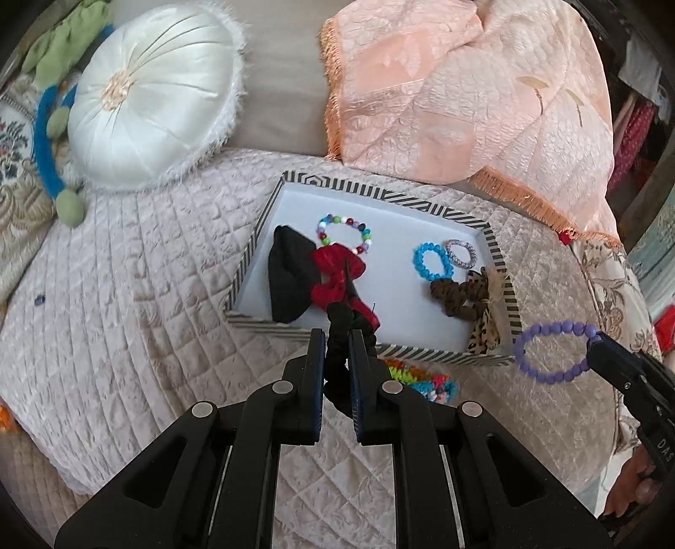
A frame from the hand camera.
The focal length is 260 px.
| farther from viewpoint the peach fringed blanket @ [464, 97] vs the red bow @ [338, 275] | peach fringed blanket |
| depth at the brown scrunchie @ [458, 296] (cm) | 28.0 |
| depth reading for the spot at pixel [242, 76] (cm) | 31.2 |
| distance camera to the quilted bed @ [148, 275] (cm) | 25.6 |
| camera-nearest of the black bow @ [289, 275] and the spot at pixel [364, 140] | black bow @ [289, 275] |
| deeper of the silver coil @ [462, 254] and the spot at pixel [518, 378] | silver coil @ [462, 254] |
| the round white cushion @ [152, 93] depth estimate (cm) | 24.4 |
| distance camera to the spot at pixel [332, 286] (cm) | 24.2 |
